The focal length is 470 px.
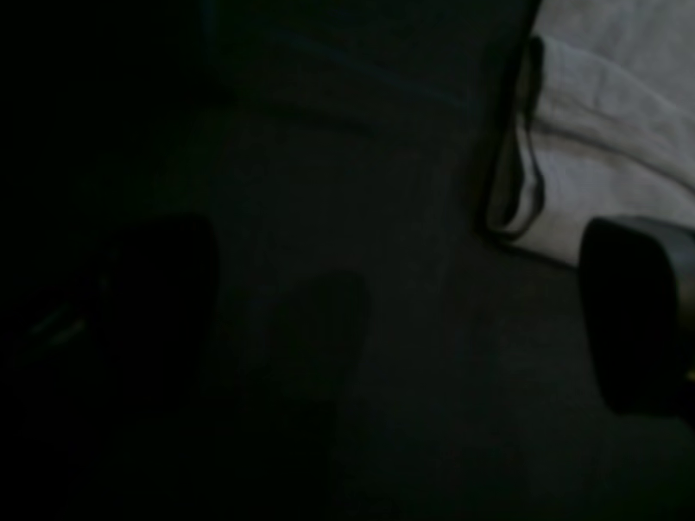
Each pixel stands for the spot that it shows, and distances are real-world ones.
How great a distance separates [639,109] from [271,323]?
7.95 inches

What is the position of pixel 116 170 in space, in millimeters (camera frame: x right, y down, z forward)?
(-80, -32, 177)

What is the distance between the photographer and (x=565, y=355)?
0.699ft

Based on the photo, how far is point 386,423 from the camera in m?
0.198

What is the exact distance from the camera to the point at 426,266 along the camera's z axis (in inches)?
7.84

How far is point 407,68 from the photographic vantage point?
0.197 m

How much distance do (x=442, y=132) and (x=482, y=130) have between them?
19 millimetres

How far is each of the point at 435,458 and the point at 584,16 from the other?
218 millimetres

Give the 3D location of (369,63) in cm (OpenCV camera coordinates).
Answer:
(1.0, -8.1, 19.4)

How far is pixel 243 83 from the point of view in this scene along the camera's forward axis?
186 millimetres

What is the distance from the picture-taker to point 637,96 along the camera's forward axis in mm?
217

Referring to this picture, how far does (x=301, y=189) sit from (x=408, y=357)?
0.083 meters

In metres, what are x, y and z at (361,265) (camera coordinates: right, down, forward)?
(0.006, 0.002, 0.194)

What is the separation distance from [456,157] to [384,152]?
0.032 m

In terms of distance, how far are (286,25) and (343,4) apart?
0.025m

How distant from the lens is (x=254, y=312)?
0.186m

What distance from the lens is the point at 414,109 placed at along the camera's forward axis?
0.197 meters

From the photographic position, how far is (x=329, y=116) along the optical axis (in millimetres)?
191
